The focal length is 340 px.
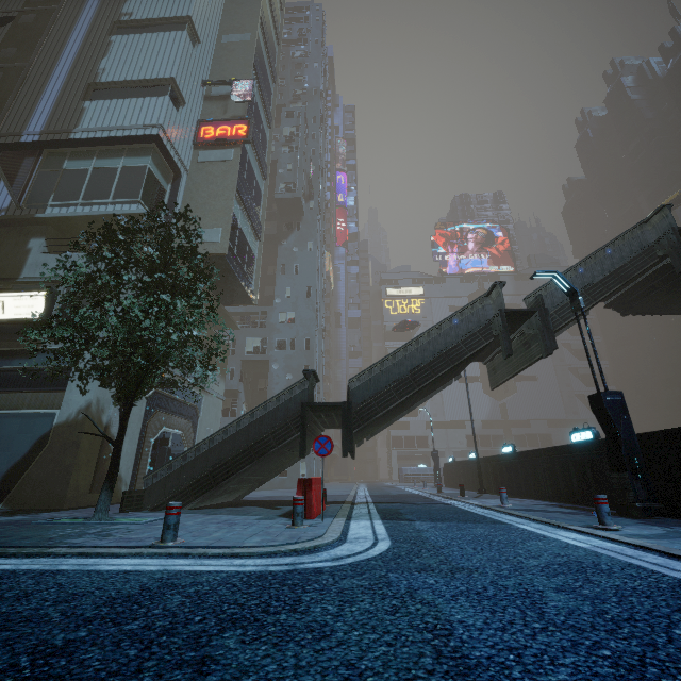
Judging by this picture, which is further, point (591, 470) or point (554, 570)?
point (591, 470)

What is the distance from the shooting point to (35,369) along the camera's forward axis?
43.1 ft

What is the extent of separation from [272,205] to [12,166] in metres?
26.6

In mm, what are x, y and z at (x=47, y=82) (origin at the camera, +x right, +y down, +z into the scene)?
(-16869, -14848, 19594)

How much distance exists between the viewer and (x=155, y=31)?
70.2 feet

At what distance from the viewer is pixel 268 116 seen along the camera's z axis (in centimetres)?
2905

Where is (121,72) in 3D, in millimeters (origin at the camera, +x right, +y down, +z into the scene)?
(-12543, -15350, 19531)

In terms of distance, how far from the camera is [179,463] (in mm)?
10914

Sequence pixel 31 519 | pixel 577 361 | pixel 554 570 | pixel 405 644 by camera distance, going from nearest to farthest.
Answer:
pixel 405 644, pixel 554 570, pixel 31 519, pixel 577 361

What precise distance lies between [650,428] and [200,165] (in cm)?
9841

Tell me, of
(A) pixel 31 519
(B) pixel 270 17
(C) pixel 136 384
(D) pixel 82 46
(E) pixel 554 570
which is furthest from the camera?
(B) pixel 270 17

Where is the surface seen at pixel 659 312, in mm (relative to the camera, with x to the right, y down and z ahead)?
(15048, -1331, 16078)

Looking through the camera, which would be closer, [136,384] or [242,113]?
[136,384]

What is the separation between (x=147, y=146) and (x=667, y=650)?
76.9 ft

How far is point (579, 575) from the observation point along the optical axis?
360 centimetres

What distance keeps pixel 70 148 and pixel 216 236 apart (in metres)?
8.94

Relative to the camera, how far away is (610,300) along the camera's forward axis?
16.8 m

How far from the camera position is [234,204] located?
68.4 feet

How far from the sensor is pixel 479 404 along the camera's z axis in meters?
74.9

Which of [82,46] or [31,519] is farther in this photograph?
[82,46]

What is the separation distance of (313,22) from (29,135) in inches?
2231

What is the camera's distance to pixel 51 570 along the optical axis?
3.91 meters

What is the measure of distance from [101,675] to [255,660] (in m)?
0.81
